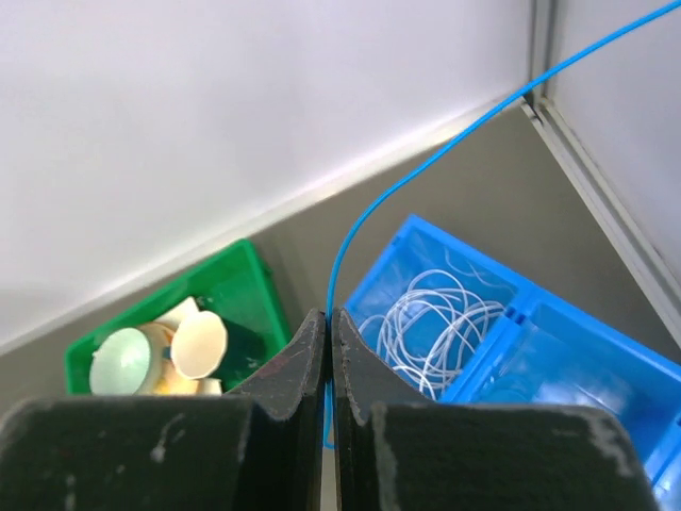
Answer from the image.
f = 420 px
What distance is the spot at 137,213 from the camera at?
Roughly 61.6 cm.

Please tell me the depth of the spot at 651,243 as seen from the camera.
Roughly 50.3 cm.

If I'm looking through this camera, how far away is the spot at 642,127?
Roughly 43.0 cm.

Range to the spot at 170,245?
Roughly 70.5 cm.

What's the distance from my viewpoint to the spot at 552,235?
Roughly 52.0 cm.

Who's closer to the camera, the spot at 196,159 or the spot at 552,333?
The spot at 552,333.

